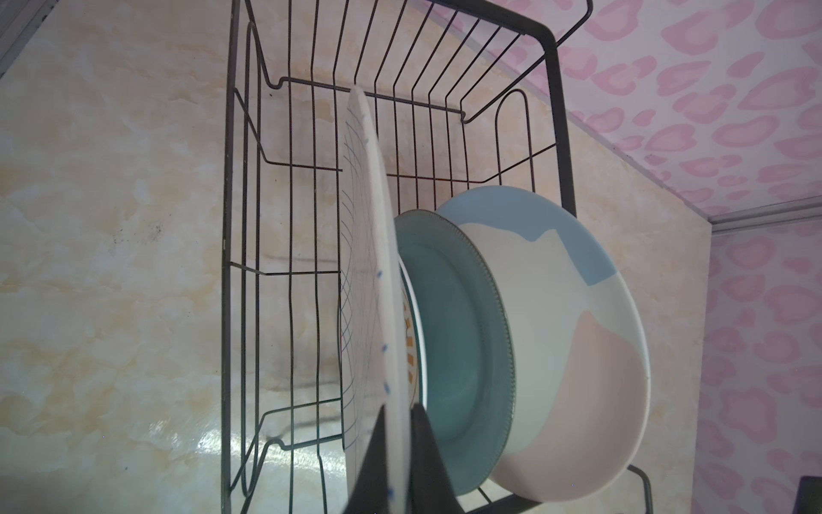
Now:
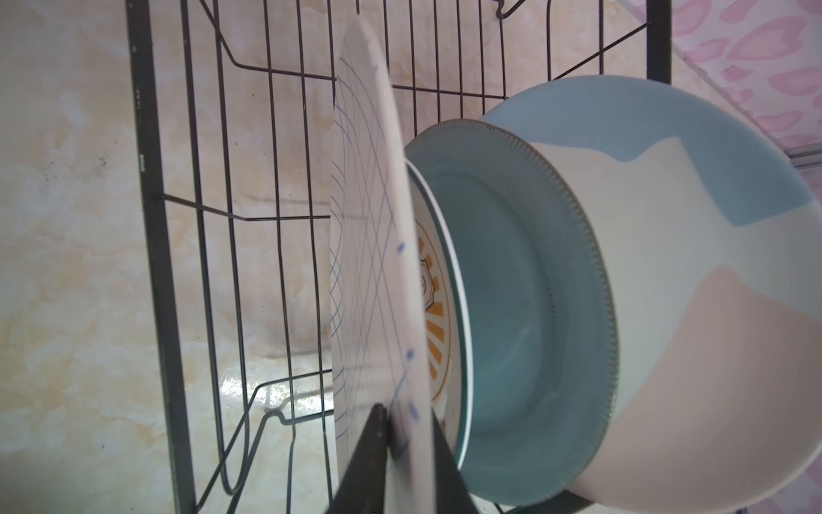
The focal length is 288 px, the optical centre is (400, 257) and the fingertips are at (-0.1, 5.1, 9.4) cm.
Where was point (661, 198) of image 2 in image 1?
[551, 266]
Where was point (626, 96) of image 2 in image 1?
[526, 203]
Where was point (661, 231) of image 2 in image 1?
[553, 287]
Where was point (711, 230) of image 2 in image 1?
[578, 288]
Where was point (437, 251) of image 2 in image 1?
[407, 301]
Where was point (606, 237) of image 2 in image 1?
[509, 291]
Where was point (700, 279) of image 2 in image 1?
[576, 320]
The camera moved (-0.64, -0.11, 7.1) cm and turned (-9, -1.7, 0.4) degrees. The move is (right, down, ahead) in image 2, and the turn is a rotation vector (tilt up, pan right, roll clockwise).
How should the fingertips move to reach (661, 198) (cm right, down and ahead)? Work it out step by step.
In image 1: (551, 266)
Lens distortion: small
With the camera's turn undone = (551, 266) rotated by (9, 1.7, -0.4) degrees = (563, 219)
Disparity in x = 563 − 661 = -98 px
Pixels from centre = 563 − 400 = 163 px
Depth = (focal length × move right − pixels from centre × move ahead) ÷ disparity = (288 × (-0.64) − 163 × 7.1) ÷ (-98) = (-184.32 − 1157.3) ÷ (-98) = -1341.62 ÷ (-98) = 13.7 cm
Right of the camera ≈ 12.5 cm
Down from the camera ≈ -2.6 cm
Offset = (right, down, depth) − fingertips = (12.5, -2.6, 13.7) − (-0.1, 5.1, 9.4) = (12.6, -7.7, 4.3) cm
Between the fingers? no
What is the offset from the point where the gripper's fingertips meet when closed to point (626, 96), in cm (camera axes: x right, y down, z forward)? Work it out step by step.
In image 1: (526, 203)
Lens distortion: small
With the camera's turn undone = (526, 203) rotated by (9, 1.7, -0.4) degrees = (542, 152)
Disparity in x = 542 − 626 = -84 px
Pixels from centre = 542 − 400 = 142 px
Depth = (focal length × move right − pixels from centre × move ahead) ÷ disparity = (288 × (-0.64) − 142 × 7.1) ÷ (-84) = (-184.32 − 1008.2) ÷ (-84) = -1192.52 ÷ (-84) = 14.2 cm
Right of the camera ≈ 11.3 cm
Down from the camera ≈ -7.5 cm
Offset = (right, down, depth) − fingertips = (11.3, -7.5, 14.2) − (-0.1, 5.1, 9.4) = (11.4, -12.6, 4.8) cm
Between the fingers? no
